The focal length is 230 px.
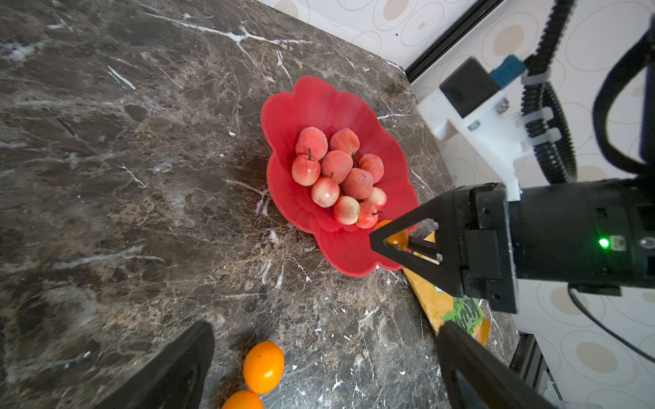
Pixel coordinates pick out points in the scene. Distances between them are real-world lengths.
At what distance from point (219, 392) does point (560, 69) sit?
0.771 m

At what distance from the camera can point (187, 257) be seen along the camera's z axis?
0.200 meters

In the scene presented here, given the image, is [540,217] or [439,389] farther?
[439,389]

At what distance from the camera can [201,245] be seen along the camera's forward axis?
0.209 metres

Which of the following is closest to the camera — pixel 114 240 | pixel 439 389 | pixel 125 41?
pixel 114 240

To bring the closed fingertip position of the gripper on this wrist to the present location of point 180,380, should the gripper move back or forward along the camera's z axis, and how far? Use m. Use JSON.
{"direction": "back", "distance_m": 0.020}

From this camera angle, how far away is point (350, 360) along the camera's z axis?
256 mm

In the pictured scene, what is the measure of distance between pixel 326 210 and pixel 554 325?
63.5cm

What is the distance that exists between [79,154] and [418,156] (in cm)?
53.8

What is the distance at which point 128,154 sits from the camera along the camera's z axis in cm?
20.0

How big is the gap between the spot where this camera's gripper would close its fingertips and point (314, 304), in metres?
0.168

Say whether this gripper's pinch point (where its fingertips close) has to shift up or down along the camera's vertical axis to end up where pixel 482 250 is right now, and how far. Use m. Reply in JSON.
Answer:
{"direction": "up", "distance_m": 0.025}

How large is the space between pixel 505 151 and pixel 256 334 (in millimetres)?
243

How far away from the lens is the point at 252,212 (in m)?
0.249

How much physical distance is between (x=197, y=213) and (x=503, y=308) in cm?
24.1

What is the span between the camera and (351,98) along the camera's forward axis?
0.346 m

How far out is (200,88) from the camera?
0.262 metres

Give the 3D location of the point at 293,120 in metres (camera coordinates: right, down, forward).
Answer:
(-0.039, -0.098, 0.290)

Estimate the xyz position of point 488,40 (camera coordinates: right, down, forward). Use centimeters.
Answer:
(40.5, -38.0, 56.6)

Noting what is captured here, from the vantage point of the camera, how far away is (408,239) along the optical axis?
0.719ft

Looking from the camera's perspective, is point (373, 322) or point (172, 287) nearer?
point (172, 287)

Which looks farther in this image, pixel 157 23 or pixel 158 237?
pixel 157 23

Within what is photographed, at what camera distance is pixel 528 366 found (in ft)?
1.618

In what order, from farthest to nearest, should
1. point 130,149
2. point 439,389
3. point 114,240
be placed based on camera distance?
point 439,389 > point 130,149 > point 114,240

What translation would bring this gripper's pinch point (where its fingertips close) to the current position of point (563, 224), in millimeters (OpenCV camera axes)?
(133, -40, 32)

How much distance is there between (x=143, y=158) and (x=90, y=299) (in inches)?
4.34

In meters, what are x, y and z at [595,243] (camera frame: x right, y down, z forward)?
(0.141, 0.019, 0.119)
